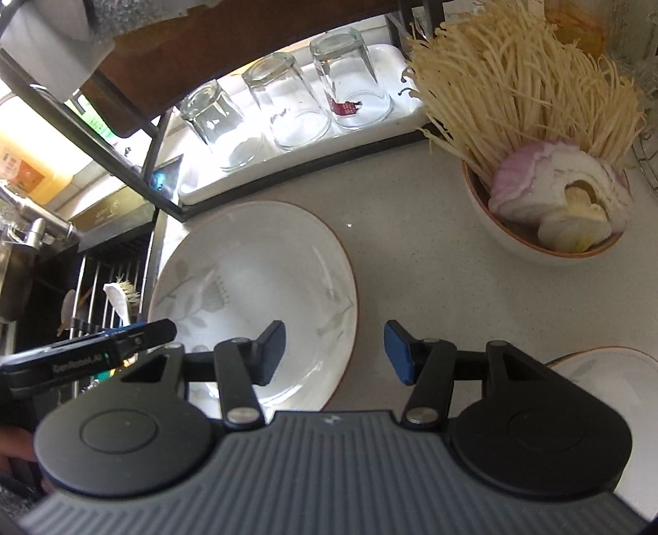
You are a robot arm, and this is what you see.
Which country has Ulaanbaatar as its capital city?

Ulaanbaatar is the capital of Mongolia.

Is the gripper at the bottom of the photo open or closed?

The gripper is open.

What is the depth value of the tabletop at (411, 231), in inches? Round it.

9 inches

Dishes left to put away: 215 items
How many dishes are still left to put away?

215 items

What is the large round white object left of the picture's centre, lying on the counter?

Plate

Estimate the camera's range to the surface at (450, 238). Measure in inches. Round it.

8 inches

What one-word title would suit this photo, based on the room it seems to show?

Kitchen

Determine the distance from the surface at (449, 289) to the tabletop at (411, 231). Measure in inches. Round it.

2 inches

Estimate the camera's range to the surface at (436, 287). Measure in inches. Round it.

8 inches

